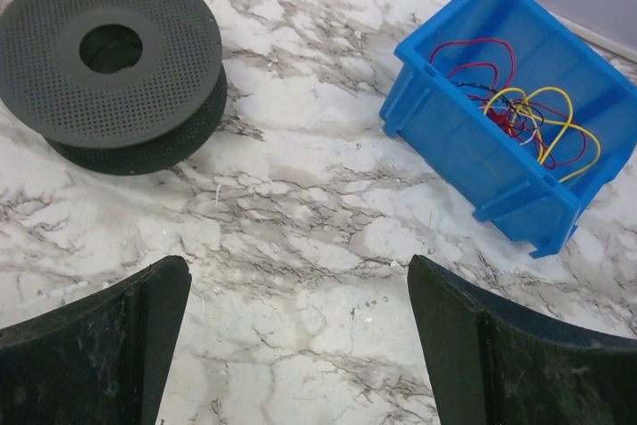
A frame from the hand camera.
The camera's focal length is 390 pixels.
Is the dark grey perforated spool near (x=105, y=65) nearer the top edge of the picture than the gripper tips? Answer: Yes.
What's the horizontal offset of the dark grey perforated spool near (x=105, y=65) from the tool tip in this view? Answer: Close to 19.1 cm to the left.
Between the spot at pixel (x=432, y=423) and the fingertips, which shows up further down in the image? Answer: In the image, the spot at pixel (x=432, y=423) appears further down.
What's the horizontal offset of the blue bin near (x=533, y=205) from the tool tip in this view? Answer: Close to 20.3 cm to the right.
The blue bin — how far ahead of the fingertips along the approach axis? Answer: That'd be 14.1 cm.
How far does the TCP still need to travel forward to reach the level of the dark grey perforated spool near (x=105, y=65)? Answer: Roughly 26.5 cm.
